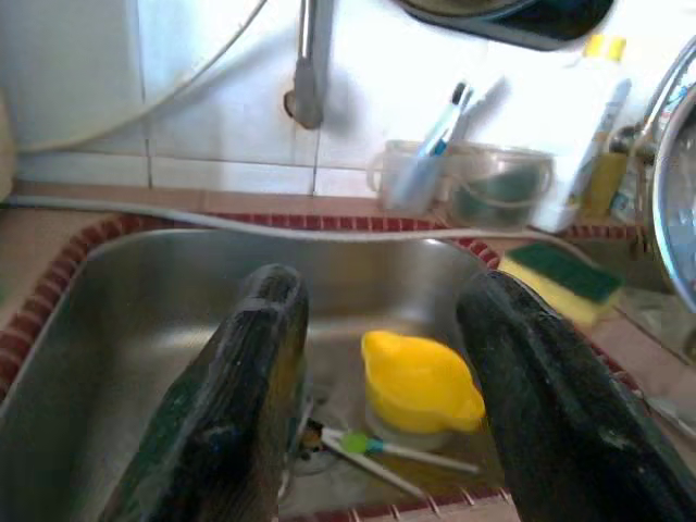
> Kindly provide the distance between the surface at (5, 172) and the surface at (291, 149).
a: 277 millimetres
b: 82 millimetres
c: 123 millimetres
d: 185 millimetres
a: 277 millimetres
> Which object lies further away from the lens, the surface at (679, 404) or the surface at (586, 393)?
a: the surface at (586, 393)
b: the surface at (679, 404)
b: the surface at (679, 404)
> So is the surface at (274, 344) further from the camera than 100 millimetres, would you say?
a: No
b: Yes
a: No
> Give me the depth of the surface at (5, 172).
a: 244 millimetres
b: 389 millimetres
b: 389 millimetres
> Give me the range from the camera to the surface at (357, 183).
a: 830 millimetres
b: 1224 millimetres
c: 1805 millimetres
d: 563 millimetres
d: 563 millimetres
> What is the distance between the surface at (357, 183) and the surface at (246, 219), measured point to point?
a: 952 millimetres
b: 527 millimetres
c: 161 millimetres
d: 292 millimetres
c: 161 millimetres
